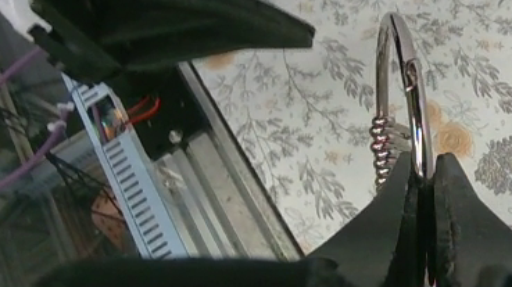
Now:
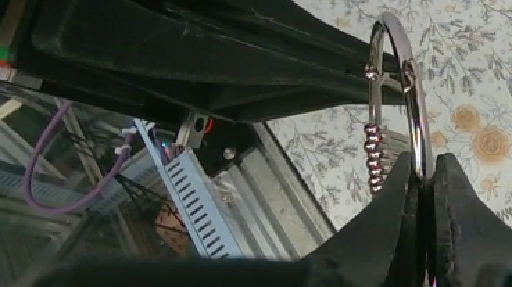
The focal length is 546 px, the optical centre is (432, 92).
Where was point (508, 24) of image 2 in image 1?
[476, 20]
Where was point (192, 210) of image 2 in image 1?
[130, 194]
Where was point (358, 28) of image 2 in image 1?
[322, 14]
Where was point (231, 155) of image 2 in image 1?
[176, 139]
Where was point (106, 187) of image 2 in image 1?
[37, 168]
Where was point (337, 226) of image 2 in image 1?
[287, 218]
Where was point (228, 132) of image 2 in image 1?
[175, 113]
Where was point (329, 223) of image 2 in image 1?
[278, 215]
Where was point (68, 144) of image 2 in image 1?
out of view
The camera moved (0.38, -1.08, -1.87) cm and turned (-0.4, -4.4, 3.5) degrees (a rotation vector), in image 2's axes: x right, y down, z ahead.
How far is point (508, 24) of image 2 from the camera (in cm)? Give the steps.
In image 1: (476, 20)
Lens distortion: small
Without the rotation = (476, 20) rotated by (0.4, 4.4, -3.5) degrees = (514, 12)
Disparity in y = 12 - 24 = -12 px
Pixels from centre = 12 - 92 = -80 px
Depth = (focal length × move down - pixels from centre × move ahead) / disparity = (546 × (-1.08) - (-80) × (-1.87)) / (-12) = (-589.68 - 149.6) / (-12) = -739.28 / (-12) = 61.6 cm
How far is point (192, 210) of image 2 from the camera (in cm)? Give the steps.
In image 1: (130, 194)
Lens distortion: small
Without the rotation = (130, 194) rotated by (0.4, 4.4, -3.5) degrees = (189, 203)
Disparity in y = 203 - 210 = -7 px, too small to triangulate
Depth ≈ 60.3 cm
